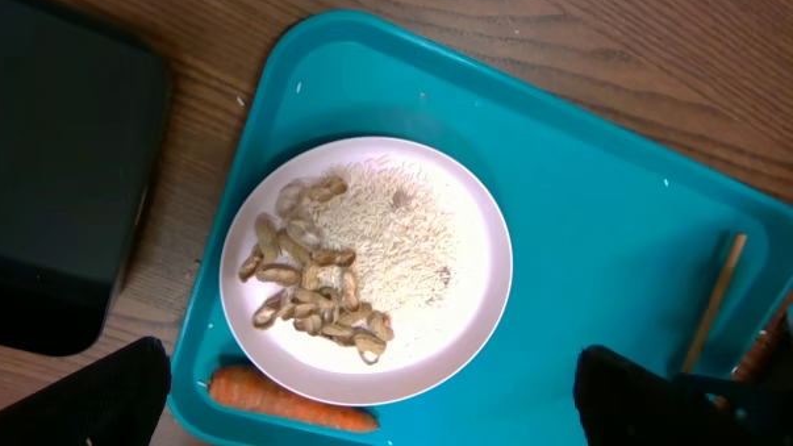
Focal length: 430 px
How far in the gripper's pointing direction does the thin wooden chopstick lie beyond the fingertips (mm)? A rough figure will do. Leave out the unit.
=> 202
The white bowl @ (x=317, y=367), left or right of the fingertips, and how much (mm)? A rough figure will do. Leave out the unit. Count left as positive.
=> +38
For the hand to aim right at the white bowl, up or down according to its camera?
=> down
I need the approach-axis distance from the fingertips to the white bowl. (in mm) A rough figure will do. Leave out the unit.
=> 148
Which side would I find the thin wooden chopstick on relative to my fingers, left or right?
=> right
